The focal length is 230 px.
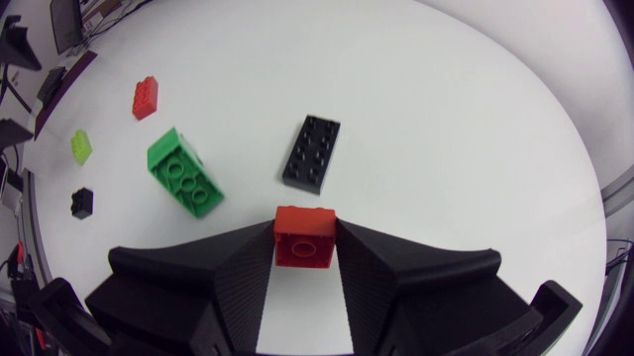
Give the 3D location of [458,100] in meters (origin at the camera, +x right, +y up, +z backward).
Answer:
(0.189, 0.084, -0.230)

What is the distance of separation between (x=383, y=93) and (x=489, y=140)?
144 millimetres

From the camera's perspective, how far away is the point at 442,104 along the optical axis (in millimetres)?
226

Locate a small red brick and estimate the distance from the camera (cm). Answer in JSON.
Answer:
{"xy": [304, 235], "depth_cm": 11.6}

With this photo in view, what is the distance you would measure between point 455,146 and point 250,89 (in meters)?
0.23

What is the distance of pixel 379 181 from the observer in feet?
0.62

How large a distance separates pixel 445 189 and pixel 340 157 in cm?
10.4

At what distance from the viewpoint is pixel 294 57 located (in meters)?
0.27

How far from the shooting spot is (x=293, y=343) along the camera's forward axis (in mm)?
131

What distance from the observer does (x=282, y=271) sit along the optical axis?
0.517ft

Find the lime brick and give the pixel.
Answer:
(79, 146)

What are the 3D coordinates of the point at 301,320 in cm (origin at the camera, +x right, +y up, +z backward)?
(-0.5, -11.5, -14.0)

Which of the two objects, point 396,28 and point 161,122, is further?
point 396,28

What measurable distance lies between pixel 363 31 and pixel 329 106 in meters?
0.18

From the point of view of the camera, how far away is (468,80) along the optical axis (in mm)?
249

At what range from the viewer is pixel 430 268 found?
0.140ft

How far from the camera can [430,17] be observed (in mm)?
341

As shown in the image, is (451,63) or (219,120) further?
(451,63)

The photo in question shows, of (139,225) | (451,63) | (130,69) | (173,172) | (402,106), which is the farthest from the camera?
(130,69)
